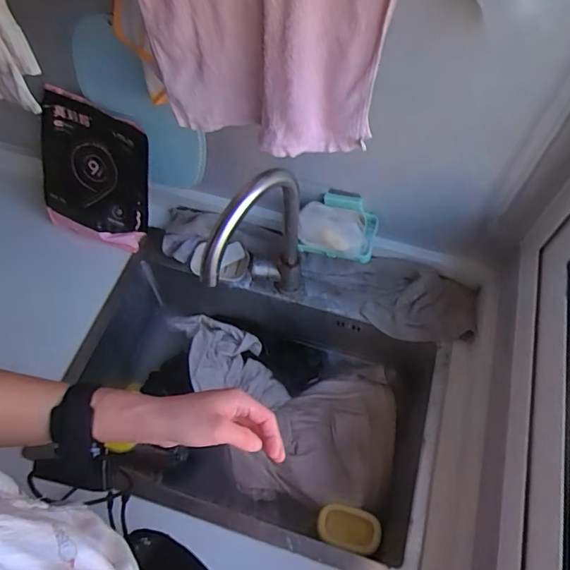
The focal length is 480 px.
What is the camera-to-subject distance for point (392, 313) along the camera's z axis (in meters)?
0.829

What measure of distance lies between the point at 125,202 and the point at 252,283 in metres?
0.265

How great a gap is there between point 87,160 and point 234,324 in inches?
16.16

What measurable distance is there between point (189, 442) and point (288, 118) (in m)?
0.334

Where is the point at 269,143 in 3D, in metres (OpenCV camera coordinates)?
(-0.018, -0.160, 0.543)

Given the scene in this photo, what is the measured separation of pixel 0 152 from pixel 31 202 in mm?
108

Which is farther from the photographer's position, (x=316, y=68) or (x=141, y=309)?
(x=141, y=309)

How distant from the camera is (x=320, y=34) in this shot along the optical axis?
43.0 centimetres

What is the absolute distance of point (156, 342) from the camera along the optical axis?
0.962 metres

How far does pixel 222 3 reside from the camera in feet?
1.454

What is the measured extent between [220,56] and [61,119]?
16.28 inches

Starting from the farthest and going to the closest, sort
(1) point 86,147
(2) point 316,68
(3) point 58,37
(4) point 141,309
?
(4) point 141,309
(1) point 86,147
(3) point 58,37
(2) point 316,68

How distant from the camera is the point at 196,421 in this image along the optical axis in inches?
17.08

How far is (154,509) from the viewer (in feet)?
2.246

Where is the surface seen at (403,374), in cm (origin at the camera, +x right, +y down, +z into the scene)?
(23.2, 17.4, 94.0)

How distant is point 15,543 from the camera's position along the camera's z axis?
252mm

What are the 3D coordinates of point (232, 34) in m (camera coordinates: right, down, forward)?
(-0.052, -0.245, 0.472)

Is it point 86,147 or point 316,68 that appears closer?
point 316,68

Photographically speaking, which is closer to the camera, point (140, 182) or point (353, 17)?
point (353, 17)

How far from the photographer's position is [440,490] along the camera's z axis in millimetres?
718

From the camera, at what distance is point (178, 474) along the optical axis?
85.3 cm

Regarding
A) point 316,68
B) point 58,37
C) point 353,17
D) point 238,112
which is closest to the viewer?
point 353,17

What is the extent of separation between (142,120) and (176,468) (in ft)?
1.970
